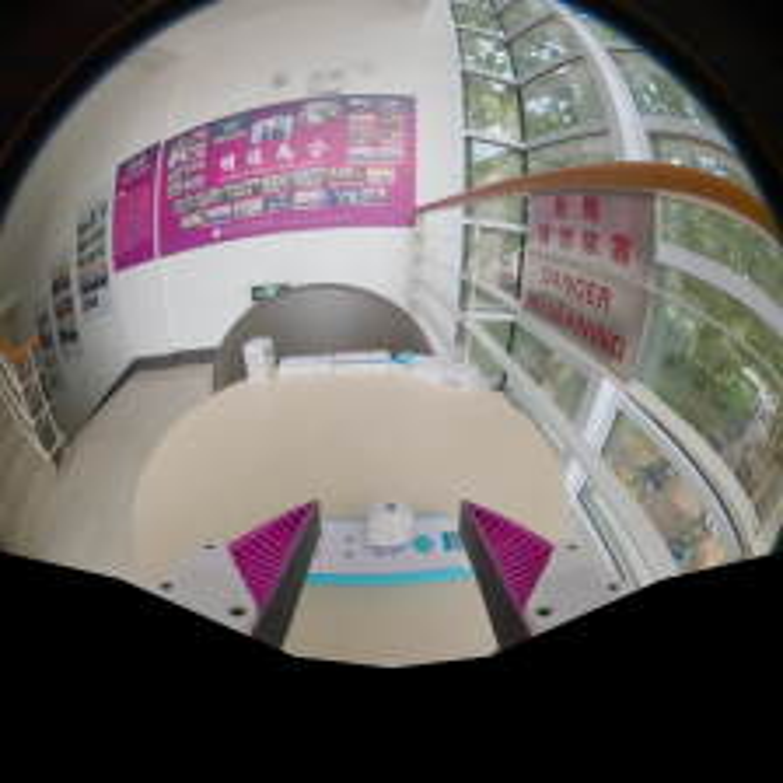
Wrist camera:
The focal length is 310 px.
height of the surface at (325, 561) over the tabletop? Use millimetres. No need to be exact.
It's 27 millimeters up.
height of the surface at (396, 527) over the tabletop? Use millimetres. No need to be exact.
Its height is 61 millimeters.
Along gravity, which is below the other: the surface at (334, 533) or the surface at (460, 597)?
It's the surface at (460, 597).
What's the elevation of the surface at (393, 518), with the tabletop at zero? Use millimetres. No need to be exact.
Its height is 72 millimeters.
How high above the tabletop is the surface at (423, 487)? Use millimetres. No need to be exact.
Its height is 0 millimeters.
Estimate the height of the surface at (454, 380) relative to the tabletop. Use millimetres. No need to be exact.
It's 18 millimeters up.
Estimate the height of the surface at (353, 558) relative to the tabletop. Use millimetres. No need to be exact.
It's 27 millimeters up.
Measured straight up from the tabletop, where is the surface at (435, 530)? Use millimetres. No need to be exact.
It's 28 millimeters up.
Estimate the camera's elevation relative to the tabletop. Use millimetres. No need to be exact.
The camera is at 259 millimeters.
